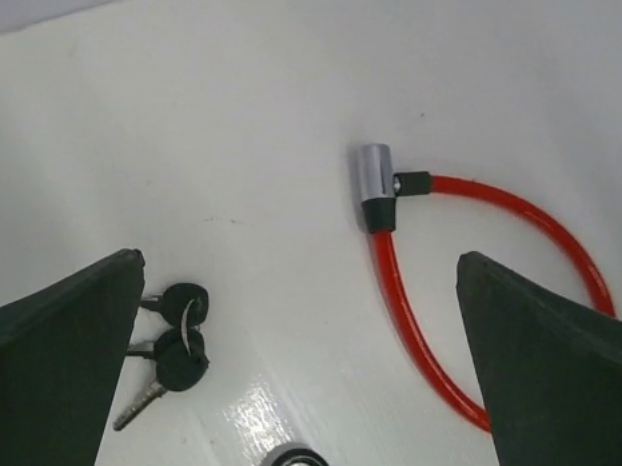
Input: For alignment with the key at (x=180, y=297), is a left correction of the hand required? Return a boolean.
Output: true
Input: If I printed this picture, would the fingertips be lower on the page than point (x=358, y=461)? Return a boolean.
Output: false
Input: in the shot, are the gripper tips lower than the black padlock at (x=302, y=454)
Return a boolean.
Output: false
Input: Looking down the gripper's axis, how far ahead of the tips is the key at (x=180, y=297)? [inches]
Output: 2.8
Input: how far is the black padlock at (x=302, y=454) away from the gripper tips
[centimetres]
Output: 20.4
